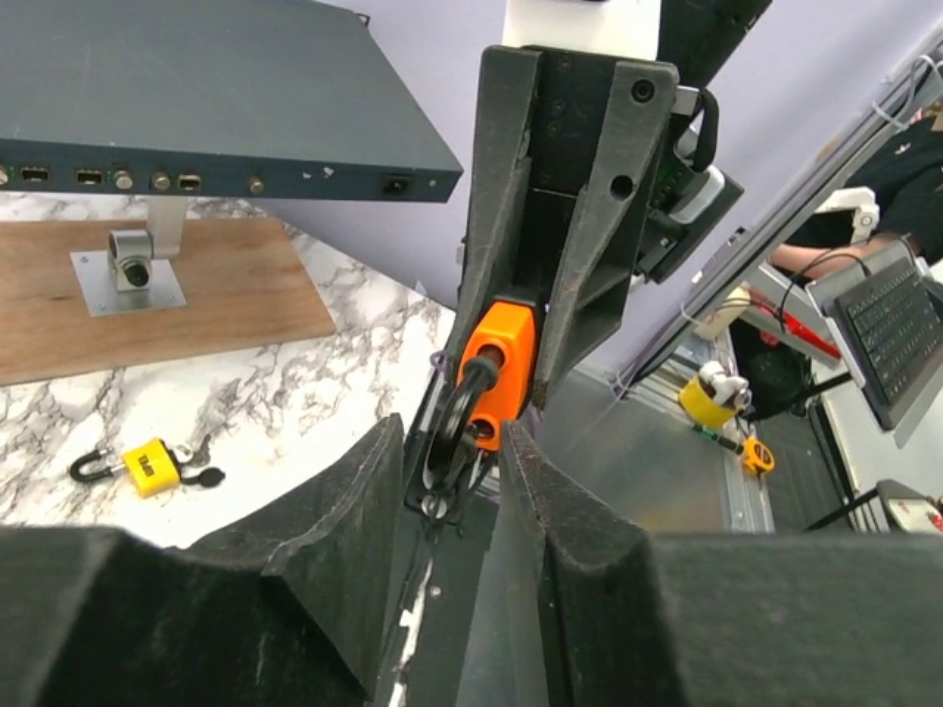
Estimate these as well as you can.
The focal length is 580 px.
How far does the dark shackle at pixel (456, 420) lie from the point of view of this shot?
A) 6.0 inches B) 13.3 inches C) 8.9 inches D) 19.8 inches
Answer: A)
